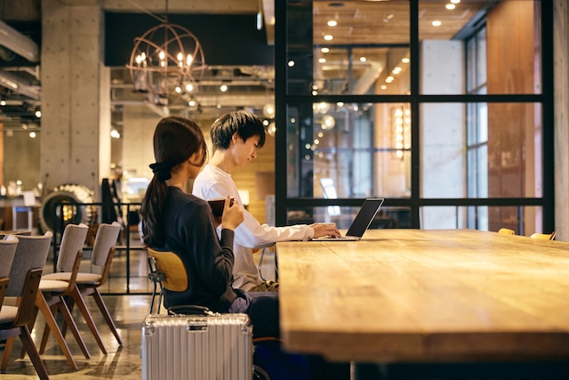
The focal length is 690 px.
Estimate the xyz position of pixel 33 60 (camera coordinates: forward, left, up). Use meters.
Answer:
(12.59, 4.59, 2.37)

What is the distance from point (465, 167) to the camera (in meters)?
5.98

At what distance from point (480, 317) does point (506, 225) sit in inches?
202

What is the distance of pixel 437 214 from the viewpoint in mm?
5926

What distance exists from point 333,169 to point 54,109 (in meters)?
8.04

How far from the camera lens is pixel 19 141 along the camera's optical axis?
84.2 feet

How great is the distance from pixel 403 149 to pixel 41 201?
8117mm

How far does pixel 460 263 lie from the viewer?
2.04 m

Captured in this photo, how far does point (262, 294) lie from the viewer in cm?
262

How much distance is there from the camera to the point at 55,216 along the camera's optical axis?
7402 millimetres

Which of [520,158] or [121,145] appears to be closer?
[520,158]

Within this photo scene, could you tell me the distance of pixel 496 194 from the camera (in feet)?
19.5

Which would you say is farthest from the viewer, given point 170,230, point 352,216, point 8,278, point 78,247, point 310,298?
point 352,216

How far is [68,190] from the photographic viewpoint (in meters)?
11.9

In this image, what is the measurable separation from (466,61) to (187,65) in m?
4.96

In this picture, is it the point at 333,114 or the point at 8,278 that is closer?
the point at 8,278

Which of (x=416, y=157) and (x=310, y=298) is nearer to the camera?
(x=310, y=298)

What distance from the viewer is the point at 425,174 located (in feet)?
19.5

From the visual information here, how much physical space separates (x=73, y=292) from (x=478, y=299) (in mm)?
3963

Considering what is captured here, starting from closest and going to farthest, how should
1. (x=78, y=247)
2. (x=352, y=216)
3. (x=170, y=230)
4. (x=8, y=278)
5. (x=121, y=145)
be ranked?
(x=170, y=230) < (x=8, y=278) < (x=78, y=247) < (x=352, y=216) < (x=121, y=145)

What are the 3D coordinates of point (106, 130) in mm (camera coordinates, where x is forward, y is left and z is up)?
(12797, 3310, 1106)

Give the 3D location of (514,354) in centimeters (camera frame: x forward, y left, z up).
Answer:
(102, -34, -24)

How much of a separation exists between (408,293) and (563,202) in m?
4.86
